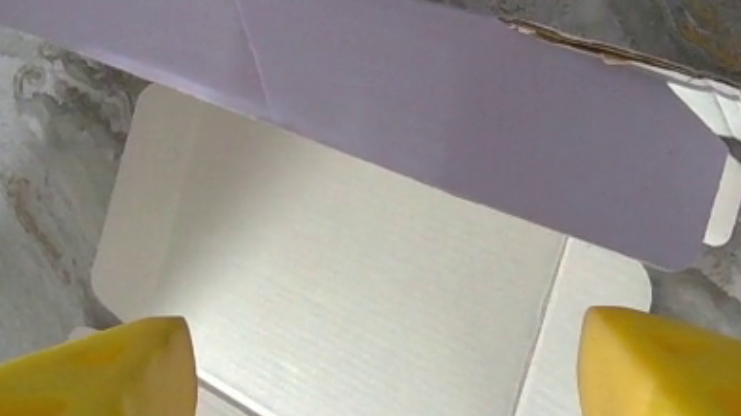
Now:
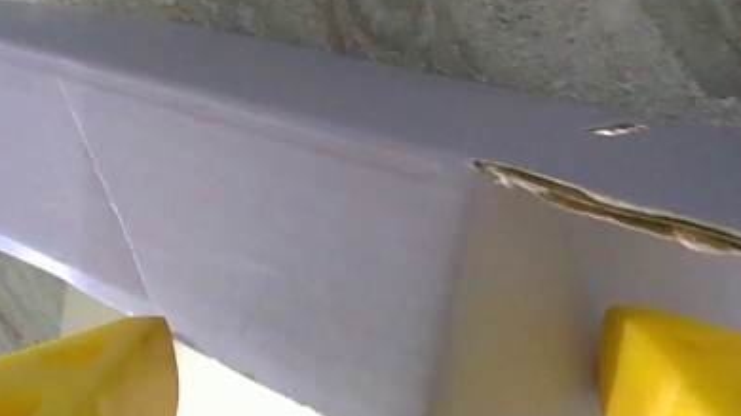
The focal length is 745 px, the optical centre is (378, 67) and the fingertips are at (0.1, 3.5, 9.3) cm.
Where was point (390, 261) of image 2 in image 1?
[445, 75]
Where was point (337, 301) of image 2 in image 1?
[404, 97]
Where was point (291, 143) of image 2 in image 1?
[390, 11]
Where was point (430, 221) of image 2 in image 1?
[469, 48]
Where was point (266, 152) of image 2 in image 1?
[373, 17]
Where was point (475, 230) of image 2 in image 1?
[496, 56]
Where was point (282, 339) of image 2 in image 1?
[362, 121]
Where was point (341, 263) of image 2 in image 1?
[414, 78]
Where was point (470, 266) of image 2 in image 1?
[491, 76]
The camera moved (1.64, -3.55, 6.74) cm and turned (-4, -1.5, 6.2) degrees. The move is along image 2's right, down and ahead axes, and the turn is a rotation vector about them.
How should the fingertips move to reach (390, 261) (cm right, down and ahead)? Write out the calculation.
In image 1: (445, 75)
Lens distortion: small
Without the rotation = (445, 75) rotated by (4, 1.5, -6.2) degrees = (462, 15)
Disparity in y = 15 - 261 = -246 px
Pixels from centre = 15 - 67 = -52 px
Depth = (focal length × move down - pixels from centre × move ahead) / disparity = (745 × (-3.55) - (-52) × 6.74) / (-246) = (-2644.75 - (-350.48)) / (-246) = -2294.27 / (-246) = 9.3 cm
Right of the camera = (x - centre x) × depth / focal length = (390 - 378) × 9.3 / 745 = 0.1 cm
Down from the camera = (y - centre y) × depth / focal length = (261 - 67) × 9.3 / 745 = 2.4 cm
Offset = (right, down, depth) - fingertips = (0.1, 2.4, 9.3) - (0.1, 3.5, 9.3) = (0.0, -1.1, 0.0) cm
Would closing now pinch that exact spot? maybe
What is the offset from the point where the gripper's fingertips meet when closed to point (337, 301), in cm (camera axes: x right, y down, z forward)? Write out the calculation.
In image 1: (404, 97)
Lens distortion: small
Without the rotation = (404, 97) rotated by (4, 1.5, -6.2) degrees = (424, 41)
Disparity in y = 41 - 301 = -260 px
Pixels from centre = 41 - 67 = -26 px
Depth = (focal length × move down - pixels from centre × move ahead) / disparity = (745 × (-3.55) - (-26) × 6.74) / (-260) = (-2644.75 - (-175.24)) / (-260) = -2469.51 / (-260) = 9.5 cm
Right of the camera = (x - centre x) × depth / focal length = (337 - 378) × 9.5 / 745 = -0.5 cm
Down from the camera = (y - centre y) × depth / focal length = (301 - 67) × 9.5 / 745 = 3.0 cm
Offset = (right, down, depth) - fingertips = (-0.5, 3.0, 9.5) - (0.1, 3.5, 9.3) = (-0.6, -0.5, 0.2) cm
Would closing now pinch that exact spot? yes
